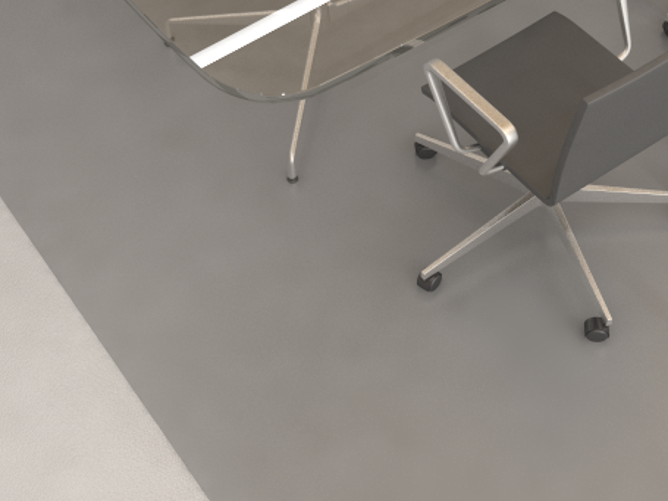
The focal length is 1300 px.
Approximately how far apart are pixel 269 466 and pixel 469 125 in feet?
2.95

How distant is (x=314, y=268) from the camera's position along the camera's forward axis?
330cm

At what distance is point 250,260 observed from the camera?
3.32 m

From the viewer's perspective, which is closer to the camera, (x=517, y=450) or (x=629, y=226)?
(x=517, y=450)

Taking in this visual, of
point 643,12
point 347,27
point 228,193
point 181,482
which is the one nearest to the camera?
point 347,27

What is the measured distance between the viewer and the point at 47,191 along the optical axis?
3.48m

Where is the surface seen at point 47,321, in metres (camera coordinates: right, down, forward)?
(-0.72, 0.18, 3.24)

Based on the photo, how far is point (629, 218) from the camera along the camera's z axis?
3366 millimetres

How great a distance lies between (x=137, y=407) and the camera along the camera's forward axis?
3.09 metres

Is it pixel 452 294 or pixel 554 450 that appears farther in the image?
pixel 452 294

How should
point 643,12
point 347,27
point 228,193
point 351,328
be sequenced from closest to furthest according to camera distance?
point 347,27, point 351,328, point 228,193, point 643,12

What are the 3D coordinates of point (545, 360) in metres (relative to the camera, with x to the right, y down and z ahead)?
(0.49, 0.26, 3.13)

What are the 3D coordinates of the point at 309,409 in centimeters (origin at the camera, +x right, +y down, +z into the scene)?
(-6, 37, 307)

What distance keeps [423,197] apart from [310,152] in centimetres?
34

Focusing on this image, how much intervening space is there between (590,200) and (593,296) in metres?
0.29

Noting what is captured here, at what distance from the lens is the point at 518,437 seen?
3015mm

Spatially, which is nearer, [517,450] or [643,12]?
[517,450]

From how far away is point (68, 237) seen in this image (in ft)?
11.1

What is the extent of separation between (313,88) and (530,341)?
881 mm

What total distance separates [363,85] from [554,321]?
902mm

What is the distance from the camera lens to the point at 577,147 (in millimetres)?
2690

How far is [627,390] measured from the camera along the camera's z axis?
3.08 metres

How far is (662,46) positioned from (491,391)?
4.01ft
